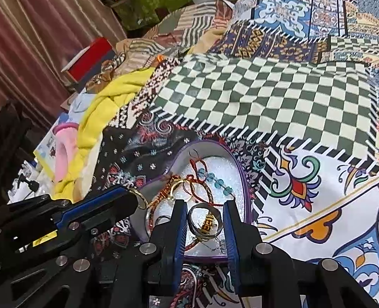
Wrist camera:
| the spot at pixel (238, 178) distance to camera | 0.16 meters |
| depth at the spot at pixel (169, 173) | 0.18 meters |
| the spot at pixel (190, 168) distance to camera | 0.19 meters |
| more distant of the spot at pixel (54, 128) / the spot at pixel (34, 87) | the spot at pixel (34, 87) |
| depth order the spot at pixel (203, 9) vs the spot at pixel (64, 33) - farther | the spot at pixel (64, 33) |
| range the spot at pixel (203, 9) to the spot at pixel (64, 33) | 1.14 meters |
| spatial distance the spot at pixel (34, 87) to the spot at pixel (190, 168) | 1.63 meters |
